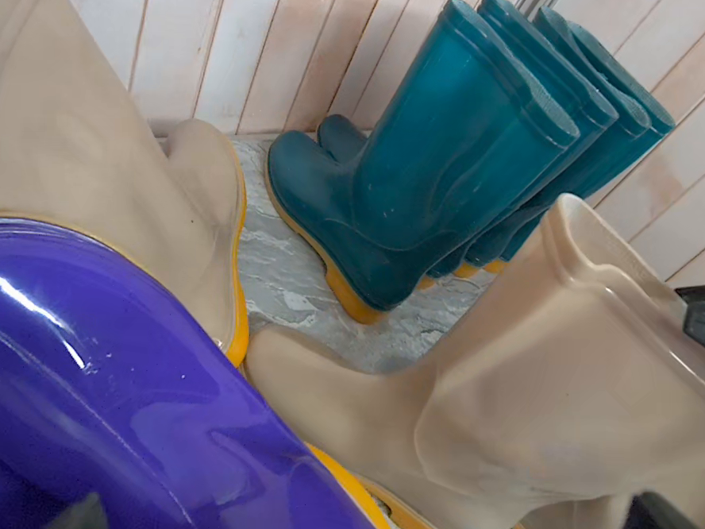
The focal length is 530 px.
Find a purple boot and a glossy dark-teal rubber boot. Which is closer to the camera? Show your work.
Purple boot: at (46, 342), depth ≈ 19.5 cm
Glossy dark-teal rubber boot: at (469, 134), depth ≈ 44.0 cm
Compare the depths: 19.5 < 44.0
Closer to the camera: purple boot
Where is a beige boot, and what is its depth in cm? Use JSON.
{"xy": [9, 128], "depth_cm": 21.6}
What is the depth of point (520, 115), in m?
0.41
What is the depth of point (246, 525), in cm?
19.1
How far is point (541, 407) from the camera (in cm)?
29.4
